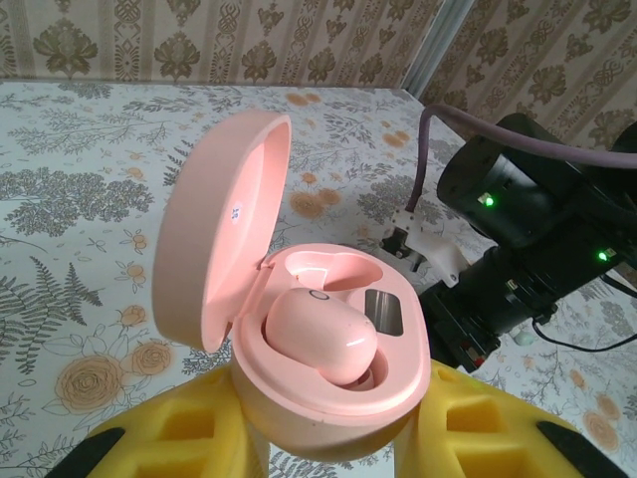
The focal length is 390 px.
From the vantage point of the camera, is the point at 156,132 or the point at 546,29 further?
the point at 546,29

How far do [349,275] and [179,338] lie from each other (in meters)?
0.05

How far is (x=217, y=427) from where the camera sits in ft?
0.20

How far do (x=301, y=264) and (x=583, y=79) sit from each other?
80.0 cm

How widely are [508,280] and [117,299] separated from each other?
301mm

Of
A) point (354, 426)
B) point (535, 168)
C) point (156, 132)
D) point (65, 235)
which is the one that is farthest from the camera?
point (156, 132)

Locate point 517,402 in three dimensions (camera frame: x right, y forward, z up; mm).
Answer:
(34, 67, -29)

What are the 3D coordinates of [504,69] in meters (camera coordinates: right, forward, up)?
(0.369, 0.779, 0.345)

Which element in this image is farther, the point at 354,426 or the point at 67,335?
the point at 67,335

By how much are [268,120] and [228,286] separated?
0.117ft

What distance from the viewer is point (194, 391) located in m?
0.07

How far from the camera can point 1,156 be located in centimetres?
36.6

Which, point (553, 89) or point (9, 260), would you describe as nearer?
point (9, 260)

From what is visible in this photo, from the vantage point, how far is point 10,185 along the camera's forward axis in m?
0.35

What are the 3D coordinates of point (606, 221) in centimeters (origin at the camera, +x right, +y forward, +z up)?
(17.4, 23.5, 1.1)

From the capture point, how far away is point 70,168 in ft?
1.26

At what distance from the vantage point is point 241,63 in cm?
64.1

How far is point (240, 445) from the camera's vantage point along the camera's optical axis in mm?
61

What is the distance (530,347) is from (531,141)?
33.0cm

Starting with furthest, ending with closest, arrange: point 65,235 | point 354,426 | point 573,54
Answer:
point 573,54
point 65,235
point 354,426

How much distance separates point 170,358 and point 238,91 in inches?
17.84

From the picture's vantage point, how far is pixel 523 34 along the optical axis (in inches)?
29.09

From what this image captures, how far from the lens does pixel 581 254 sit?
0.25 m
